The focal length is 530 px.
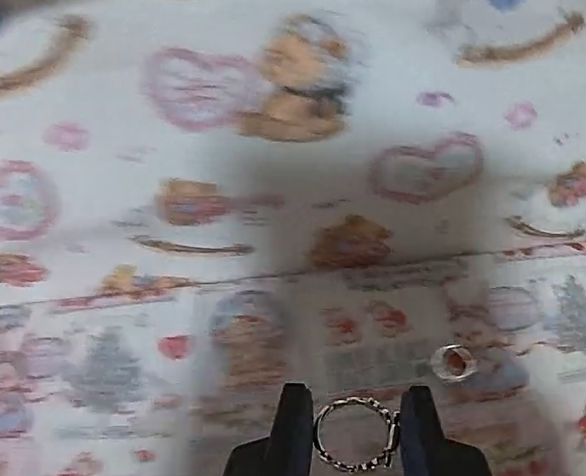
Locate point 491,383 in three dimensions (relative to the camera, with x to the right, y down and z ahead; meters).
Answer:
(0.065, 0.048, 0.159)

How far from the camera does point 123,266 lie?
0.606 ft

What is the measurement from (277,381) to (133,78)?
104 mm

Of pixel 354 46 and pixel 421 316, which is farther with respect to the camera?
pixel 421 316

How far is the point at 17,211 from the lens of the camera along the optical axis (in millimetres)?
154

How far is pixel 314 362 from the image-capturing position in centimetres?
17.0

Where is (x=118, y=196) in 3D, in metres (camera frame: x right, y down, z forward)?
(-0.054, -0.013, 0.154)

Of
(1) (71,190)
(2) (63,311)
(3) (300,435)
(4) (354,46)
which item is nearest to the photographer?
(3) (300,435)

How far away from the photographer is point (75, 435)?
6.28 inches

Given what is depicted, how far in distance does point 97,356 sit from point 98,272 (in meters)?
0.031

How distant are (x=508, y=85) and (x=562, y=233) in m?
0.081

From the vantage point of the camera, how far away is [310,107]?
0.450 feet

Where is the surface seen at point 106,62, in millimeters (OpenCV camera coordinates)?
(-48, -45, 122)

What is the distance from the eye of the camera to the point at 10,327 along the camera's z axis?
0.626ft

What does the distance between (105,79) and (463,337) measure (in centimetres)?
13.9

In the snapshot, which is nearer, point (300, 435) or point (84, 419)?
point (300, 435)

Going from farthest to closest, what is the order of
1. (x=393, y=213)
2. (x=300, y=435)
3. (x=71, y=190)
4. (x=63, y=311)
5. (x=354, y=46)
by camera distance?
(x=63, y=311)
(x=393, y=213)
(x=71, y=190)
(x=354, y=46)
(x=300, y=435)

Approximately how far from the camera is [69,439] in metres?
0.159

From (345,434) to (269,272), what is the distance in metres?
0.067

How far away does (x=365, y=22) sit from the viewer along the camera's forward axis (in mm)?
121

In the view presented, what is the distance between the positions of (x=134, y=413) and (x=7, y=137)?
0.320 feet

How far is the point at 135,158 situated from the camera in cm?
14.5

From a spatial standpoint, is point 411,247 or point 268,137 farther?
point 411,247
